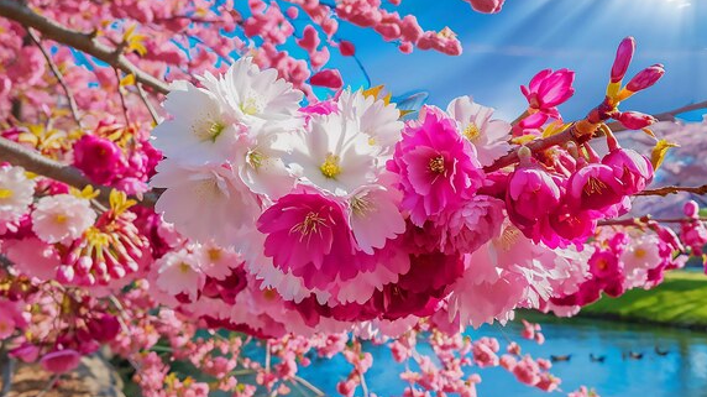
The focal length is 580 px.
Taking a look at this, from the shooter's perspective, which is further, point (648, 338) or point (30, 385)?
point (648, 338)

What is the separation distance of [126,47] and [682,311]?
639 centimetres

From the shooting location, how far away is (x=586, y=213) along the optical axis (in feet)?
1.05

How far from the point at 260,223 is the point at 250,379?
4620 millimetres

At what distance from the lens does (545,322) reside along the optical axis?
6.58 metres

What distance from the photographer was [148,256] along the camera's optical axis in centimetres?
89

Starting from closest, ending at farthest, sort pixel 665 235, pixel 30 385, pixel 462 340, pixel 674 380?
pixel 665 235, pixel 462 340, pixel 30 385, pixel 674 380

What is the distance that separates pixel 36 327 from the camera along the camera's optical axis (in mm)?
2585

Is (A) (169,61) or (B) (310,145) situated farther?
(A) (169,61)

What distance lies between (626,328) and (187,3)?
18.1ft

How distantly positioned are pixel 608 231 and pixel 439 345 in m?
1.47

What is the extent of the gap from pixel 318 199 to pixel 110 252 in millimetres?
581

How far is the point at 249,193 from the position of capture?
13.9 inches

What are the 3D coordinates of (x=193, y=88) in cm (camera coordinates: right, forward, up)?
(-9, 34, 6)

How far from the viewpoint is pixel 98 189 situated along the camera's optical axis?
834mm

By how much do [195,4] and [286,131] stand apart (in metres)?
2.70

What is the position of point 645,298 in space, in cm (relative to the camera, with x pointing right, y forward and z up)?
(324, 640, -111)

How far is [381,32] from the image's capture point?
73.6 inches

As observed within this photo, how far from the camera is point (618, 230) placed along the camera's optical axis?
1.02m

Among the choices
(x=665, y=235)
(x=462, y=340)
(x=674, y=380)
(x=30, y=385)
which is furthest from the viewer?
(x=674, y=380)

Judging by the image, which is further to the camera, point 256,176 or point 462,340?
point 462,340

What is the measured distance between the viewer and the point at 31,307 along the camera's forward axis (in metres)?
1.49

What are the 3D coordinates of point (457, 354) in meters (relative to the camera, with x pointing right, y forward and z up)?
(0.55, 3.03, -0.81)
